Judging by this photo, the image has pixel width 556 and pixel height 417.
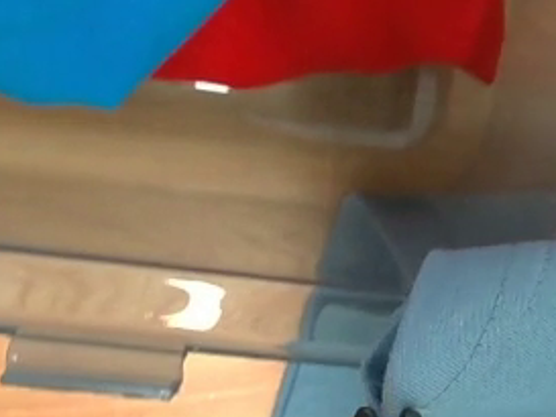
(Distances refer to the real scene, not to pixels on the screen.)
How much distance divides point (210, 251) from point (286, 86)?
56 millimetres

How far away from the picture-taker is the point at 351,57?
206 mm

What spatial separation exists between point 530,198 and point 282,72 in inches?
2.80

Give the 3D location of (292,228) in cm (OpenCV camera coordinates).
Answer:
(0.5, 0.7, 25.2)

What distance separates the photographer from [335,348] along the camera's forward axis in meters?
0.22

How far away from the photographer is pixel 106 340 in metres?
0.17

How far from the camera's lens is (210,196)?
0.826 ft

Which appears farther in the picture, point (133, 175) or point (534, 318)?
point (133, 175)

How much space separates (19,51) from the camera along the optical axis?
17.6 cm

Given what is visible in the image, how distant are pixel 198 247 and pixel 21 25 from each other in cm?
9.8

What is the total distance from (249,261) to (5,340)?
0.08 metres

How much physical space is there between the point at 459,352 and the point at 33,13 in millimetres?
112

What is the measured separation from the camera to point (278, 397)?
26.2cm

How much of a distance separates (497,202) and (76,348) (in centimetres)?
11.4

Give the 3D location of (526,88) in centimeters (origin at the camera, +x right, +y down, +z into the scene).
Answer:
(6.3, -3.0, 19.9)

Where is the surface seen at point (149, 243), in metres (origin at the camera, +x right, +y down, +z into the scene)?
(-0.039, 0.011, 0.256)

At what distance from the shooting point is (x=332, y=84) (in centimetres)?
24.1

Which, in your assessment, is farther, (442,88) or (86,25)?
(442,88)

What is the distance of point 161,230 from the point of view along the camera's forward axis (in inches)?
10.03

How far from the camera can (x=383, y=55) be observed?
205 millimetres
